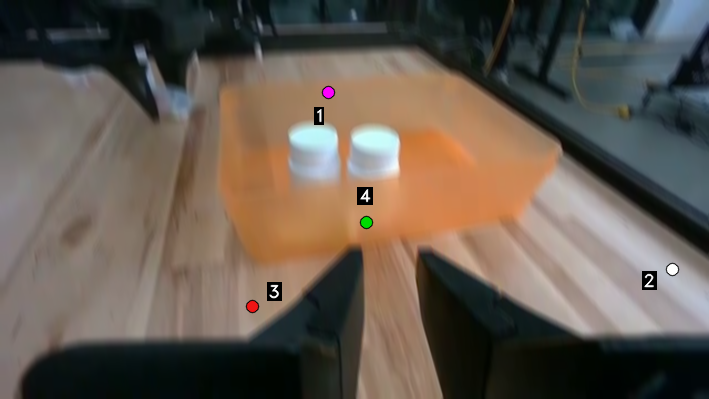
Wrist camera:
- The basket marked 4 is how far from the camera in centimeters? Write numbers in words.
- Twenty-five centimetres.
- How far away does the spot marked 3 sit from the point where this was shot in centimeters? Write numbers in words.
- Twenty-three centimetres.
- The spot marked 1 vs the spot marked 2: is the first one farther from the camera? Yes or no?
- Yes.
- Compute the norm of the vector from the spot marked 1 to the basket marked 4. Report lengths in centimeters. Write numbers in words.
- Eighteen centimetres.
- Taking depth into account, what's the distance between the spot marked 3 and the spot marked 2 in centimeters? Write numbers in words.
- Thirty-one centimetres.
